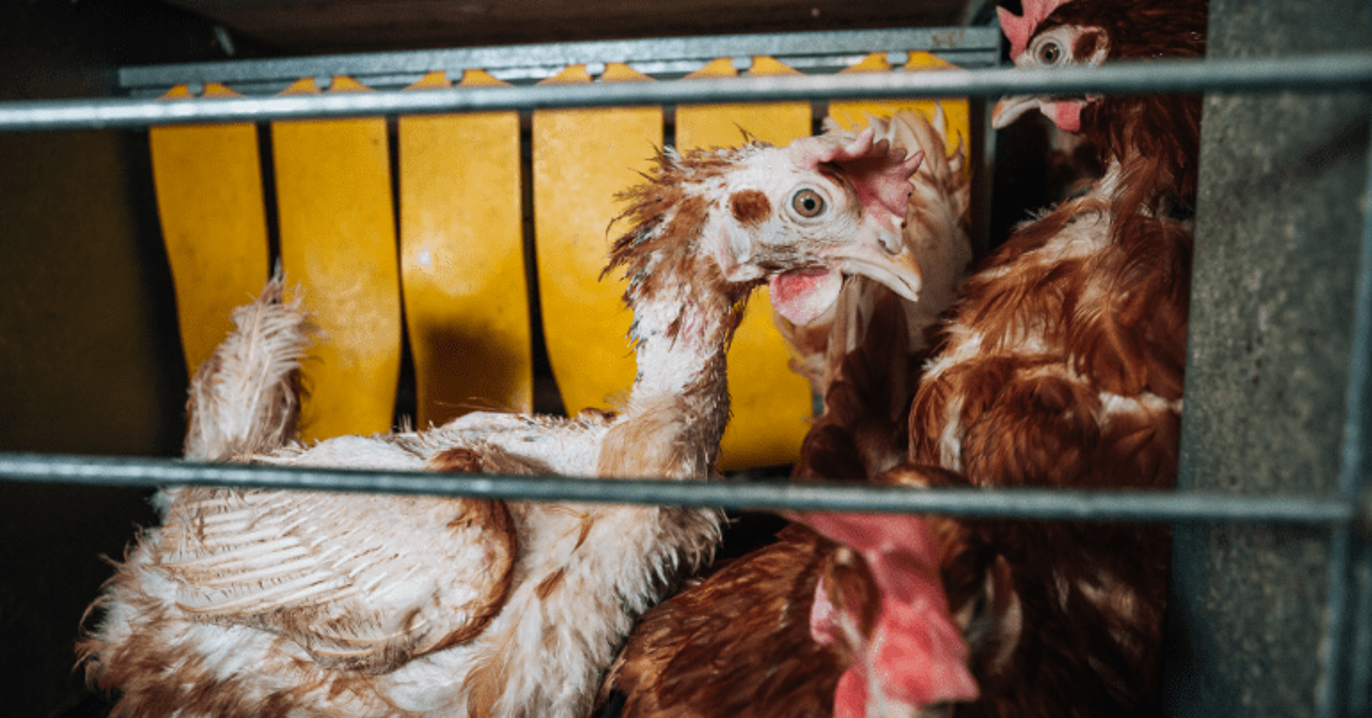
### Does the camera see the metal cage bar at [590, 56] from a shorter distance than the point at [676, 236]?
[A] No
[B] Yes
[A] No

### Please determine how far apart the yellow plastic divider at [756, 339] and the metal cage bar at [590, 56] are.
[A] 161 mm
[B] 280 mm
[A] 161 mm

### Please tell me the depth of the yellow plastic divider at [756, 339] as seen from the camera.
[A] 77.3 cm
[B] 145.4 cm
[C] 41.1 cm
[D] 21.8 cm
[C] 41.1 cm

